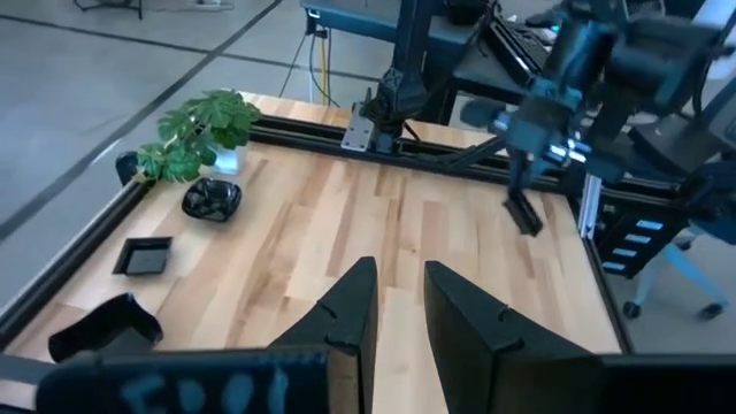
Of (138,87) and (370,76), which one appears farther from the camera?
(370,76)

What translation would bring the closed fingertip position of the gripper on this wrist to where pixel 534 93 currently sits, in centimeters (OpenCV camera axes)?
(16.6, -14.5, 29.0)

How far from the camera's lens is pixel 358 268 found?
0.10m

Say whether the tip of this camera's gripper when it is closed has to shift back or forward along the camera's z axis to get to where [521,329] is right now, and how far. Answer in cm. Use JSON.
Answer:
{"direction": "back", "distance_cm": 4.3}

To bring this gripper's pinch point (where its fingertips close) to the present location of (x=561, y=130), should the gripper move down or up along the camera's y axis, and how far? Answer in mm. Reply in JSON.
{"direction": "up", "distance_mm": 98}

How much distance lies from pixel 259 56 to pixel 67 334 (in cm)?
289.9

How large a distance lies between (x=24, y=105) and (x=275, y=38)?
5.926ft

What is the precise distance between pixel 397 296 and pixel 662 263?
180.4cm

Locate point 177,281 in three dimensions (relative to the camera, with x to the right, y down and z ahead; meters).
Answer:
(-0.256, 0.094, 0.490)

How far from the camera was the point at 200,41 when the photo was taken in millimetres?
3032

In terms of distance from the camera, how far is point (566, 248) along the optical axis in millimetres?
609

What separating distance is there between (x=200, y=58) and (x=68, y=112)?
1.00m

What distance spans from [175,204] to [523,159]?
1.693 feet

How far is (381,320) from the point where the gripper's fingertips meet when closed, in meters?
0.39

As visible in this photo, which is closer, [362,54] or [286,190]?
[286,190]

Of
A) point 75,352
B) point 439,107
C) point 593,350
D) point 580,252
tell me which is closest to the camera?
point 75,352

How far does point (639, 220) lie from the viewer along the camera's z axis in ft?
2.32

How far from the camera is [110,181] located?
180.8 cm

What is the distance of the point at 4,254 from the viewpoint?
145.8cm

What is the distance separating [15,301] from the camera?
16.85 inches

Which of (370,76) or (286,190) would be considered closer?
(286,190)

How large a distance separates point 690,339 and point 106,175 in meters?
2.70

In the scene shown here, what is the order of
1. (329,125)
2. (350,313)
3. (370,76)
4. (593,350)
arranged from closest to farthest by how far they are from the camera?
(350,313) < (593,350) < (329,125) < (370,76)

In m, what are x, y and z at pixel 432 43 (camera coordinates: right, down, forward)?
(0.149, -0.404, 0.895)

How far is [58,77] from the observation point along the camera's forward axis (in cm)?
242.3

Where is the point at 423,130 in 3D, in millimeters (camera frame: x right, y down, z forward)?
(115, -174, 812)

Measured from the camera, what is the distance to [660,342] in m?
1.44
